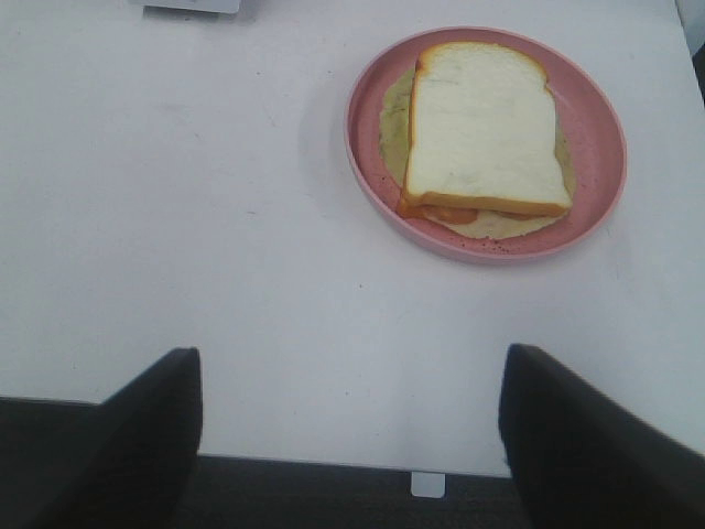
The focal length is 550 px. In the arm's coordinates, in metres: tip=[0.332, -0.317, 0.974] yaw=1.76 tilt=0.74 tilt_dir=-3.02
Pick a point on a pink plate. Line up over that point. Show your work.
Pink plate: at (590, 127)
Going straight down, the gripper lands at: (320, 435)
Gap right in the picture ≈ 0.206 m
Gap up in the picture ≈ 0.226 m
Picture right, in the arm's axes = (cos(yaw), sin(yaw)) = (cos(1.76), sin(1.76)) = (-0.188, 0.982)
Picture up, in the arm's axes = (-sin(yaw), cos(yaw)) = (-0.982, -0.188)
Move = gap right · picture right + gap up · picture up = 0.206 · (-0.188, 0.982) + 0.226 · (-0.982, -0.188) = (-0.261, 0.160) m
New position = tip + move = (0.332, -0.317) + (-0.261, 0.160) = (0.071, -0.157) m
Distance to move = √((-0.261)² + 0.160²) = 0.306 m
Already lined up (within 0.02 m)? 0.306 ≥ 0.02, so no
